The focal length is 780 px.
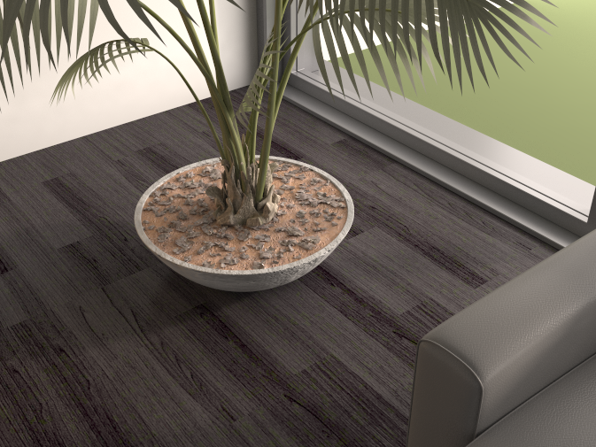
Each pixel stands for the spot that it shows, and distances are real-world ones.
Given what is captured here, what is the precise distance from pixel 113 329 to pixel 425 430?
102 centimetres

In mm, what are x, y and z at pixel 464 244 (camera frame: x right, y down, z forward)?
(511, 65, 2413)

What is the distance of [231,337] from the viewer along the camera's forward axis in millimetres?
2063

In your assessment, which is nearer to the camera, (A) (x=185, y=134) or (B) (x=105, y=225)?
(B) (x=105, y=225)

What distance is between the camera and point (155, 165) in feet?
9.25

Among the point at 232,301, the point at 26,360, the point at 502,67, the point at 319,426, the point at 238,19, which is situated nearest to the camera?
the point at 319,426

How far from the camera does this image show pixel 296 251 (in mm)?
2073

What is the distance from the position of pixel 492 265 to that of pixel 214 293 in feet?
2.69

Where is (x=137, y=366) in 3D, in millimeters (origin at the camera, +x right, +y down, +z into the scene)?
(-401, 357, 1977)

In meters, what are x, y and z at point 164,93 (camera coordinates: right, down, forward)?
(-0.54, -0.52, 3.15)

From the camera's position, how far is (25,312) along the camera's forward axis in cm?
215

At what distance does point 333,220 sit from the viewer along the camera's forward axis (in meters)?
2.19

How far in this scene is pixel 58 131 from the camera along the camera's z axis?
2.93m

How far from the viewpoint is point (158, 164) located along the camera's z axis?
9.27 feet

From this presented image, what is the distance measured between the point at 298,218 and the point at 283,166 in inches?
11.2

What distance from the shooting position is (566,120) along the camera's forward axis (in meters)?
3.12

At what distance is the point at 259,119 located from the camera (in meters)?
3.12

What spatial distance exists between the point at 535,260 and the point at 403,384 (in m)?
0.68

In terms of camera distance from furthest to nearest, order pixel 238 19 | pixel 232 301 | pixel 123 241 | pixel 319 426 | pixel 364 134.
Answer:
pixel 238 19 > pixel 364 134 > pixel 123 241 > pixel 232 301 > pixel 319 426

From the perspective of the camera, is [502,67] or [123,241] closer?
[123,241]

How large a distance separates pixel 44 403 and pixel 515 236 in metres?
1.45

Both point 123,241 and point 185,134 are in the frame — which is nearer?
point 123,241

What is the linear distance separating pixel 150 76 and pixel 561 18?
2294mm
